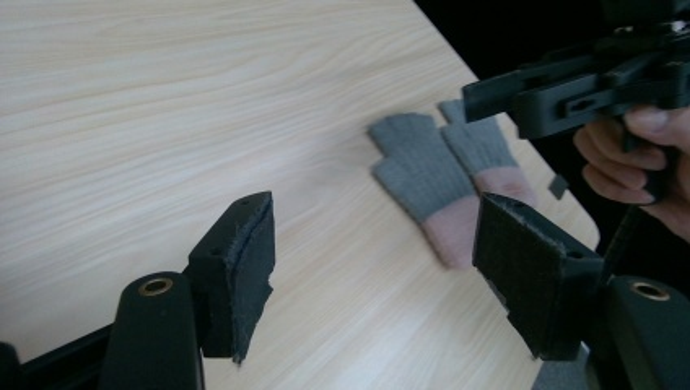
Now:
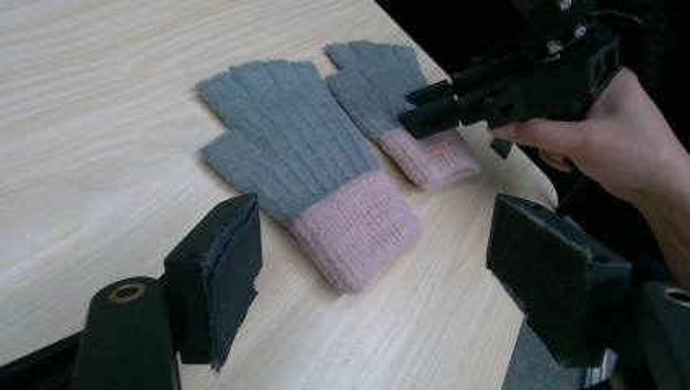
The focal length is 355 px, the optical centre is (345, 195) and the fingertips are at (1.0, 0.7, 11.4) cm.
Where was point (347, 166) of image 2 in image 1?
[455, 189]
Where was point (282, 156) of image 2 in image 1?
[418, 178]
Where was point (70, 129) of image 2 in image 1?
[306, 146]
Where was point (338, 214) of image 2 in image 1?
[451, 219]
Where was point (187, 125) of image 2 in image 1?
[362, 151]
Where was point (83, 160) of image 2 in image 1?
[314, 165]
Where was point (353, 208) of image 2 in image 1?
[460, 217]
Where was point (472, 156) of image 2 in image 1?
[533, 197]
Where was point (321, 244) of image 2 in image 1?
[442, 236]
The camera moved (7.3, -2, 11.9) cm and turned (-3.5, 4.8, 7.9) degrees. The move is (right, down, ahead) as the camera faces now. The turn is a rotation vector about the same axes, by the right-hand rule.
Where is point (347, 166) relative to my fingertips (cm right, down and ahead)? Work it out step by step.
In image 1: (455, 189)
Lens distortion: small
Corrected for the turn = (455, 189) rotated by (3.5, -4.8, -7.9) degrees = (420, 155)
Disparity in x = 420 - 347 = 73 px
Pixels from centre = 420 - 345 = 75 px
Depth = (focal length * move right - pixels from centre * move ahead) / disparity = (355 * 7.3 - 75 * 11.9) / 73 = (2591.5 - 892.5) / 73 = 1699 / 73 = 23.3 cm
Right of the camera = (x - centre x) * depth / focal length = (347 - 345) * 23.3 / 355 = 0.1 cm
Down from the camera = (y - centre y) * depth / focal length = (166 - 195) * 23.3 / 355 = -1.9 cm
Offset = (right, down, depth) - fingertips = (0.1, -1.9, 23.3) - (1.0, 0.7, 11.4) = (-0.9, -2.6, 11.9) cm
Between the fingers? no
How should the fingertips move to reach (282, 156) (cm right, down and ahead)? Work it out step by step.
In image 1: (418, 178)
Lens distortion: small
Corrected for the turn = (418, 178) rotated by (3.5, -4.8, -7.9) degrees = (383, 149)
Disparity in x = 383 - 282 = 101 px
Pixels from centre = 383 - 345 = 38 px
Depth = (focal length * move right - pixels from centre * move ahead) / disparity = (355 * 7.3 - 38 * 11.9) / 101 = (2591.5 - 452.2) / 101 = 2139.3 / 101 = 21.2 cm
Right of the camera = (x - centre x) * depth / focal length = (282 - 345) * 21.2 / 355 = -3.8 cm
Down from the camera = (y - centre y) * depth / focal length = (156 - 195) * 21.2 / 355 = -2.3 cm
Offset = (right, down, depth) - fingertips = (-3.8, -2.3, 21.2) - (1.0, 0.7, 11.4) = (-4.8, -3.0, 9.8) cm
Between the fingers? no
